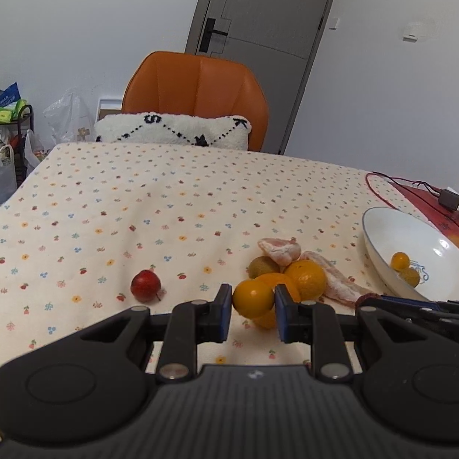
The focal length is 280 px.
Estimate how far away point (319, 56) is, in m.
1.621
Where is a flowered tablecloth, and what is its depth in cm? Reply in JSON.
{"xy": [147, 207], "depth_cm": 29.3}
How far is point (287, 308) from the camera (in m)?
0.112
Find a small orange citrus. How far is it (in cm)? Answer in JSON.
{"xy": [253, 298], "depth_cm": 14.2}
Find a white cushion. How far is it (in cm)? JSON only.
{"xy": [173, 128], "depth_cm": 70.5}
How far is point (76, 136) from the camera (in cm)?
125.7
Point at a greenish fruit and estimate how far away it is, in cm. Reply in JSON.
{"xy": [264, 267], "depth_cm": 23.2}
